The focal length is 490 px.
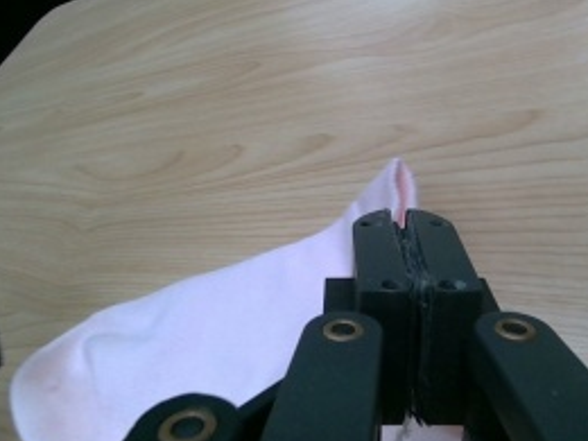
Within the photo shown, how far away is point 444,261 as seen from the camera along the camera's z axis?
0.085 metres

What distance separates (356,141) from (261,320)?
0.264 ft

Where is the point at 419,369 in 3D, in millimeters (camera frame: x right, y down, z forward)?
(22, 26, 82)

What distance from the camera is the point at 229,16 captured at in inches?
13.01

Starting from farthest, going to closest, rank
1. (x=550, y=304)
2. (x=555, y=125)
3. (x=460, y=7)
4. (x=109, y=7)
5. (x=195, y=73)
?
(x=109, y=7)
(x=195, y=73)
(x=460, y=7)
(x=555, y=125)
(x=550, y=304)

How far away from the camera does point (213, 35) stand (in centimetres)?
32.6

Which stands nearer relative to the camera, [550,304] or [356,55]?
[550,304]

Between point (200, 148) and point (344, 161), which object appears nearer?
point (344, 161)

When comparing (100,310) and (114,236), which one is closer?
(100,310)

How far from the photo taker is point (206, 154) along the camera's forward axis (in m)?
0.251

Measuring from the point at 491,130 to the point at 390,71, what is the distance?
64mm

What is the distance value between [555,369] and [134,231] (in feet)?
0.713

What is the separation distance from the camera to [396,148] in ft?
0.604

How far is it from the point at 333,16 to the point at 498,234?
17.0cm

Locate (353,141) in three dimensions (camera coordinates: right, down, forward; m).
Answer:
(0.025, -0.032, 0.199)

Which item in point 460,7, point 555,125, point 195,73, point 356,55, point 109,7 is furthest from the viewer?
point 109,7

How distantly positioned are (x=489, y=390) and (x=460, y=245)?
0.031m

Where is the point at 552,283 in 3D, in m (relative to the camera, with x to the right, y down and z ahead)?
(0.070, 0.017, 0.125)

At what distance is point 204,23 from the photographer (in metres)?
0.344

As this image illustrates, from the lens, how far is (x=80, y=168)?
12.54 inches

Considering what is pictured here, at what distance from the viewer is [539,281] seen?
127mm

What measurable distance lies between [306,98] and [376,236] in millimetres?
150

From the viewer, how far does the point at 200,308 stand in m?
0.189
